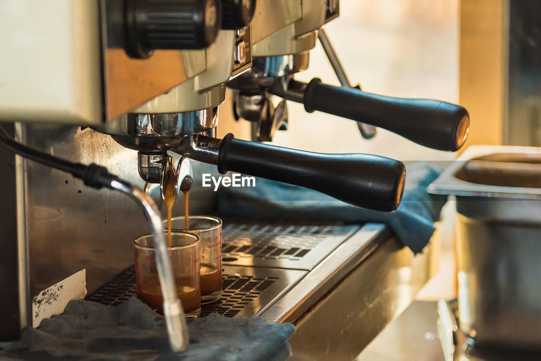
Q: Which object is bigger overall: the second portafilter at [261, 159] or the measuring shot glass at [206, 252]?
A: the second portafilter
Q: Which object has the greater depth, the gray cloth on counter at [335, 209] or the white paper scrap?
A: the gray cloth on counter
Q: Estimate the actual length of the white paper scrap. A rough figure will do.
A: around 53mm
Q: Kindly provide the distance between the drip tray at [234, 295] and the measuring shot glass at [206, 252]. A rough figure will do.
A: around 43mm
